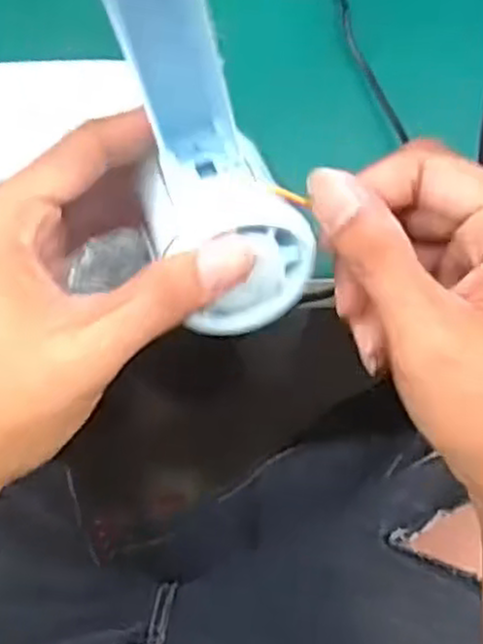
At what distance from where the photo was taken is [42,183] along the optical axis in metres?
0.237

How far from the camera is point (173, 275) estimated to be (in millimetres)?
235

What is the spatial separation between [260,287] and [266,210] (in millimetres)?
28

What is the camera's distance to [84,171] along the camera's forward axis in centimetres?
24.3

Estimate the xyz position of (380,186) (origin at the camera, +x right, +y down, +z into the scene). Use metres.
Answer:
(0.048, -0.047, 0.254)

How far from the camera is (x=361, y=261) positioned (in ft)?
0.816

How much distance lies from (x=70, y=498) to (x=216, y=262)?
1.427 ft

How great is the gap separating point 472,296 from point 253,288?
0.074m

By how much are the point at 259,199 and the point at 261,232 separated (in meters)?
0.014

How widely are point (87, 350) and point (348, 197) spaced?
0.327 ft

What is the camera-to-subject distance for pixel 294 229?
0.261 m

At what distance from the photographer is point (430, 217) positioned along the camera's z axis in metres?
0.273

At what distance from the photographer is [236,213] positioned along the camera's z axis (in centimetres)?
25.7

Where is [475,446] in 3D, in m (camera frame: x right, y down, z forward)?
(0.073, 0.038, 0.244)

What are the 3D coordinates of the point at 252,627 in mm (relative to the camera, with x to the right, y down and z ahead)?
(6, 201, 523)

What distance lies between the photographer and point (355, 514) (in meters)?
0.564

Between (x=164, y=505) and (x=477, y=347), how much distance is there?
2.558 feet

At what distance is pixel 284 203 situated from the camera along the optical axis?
260mm
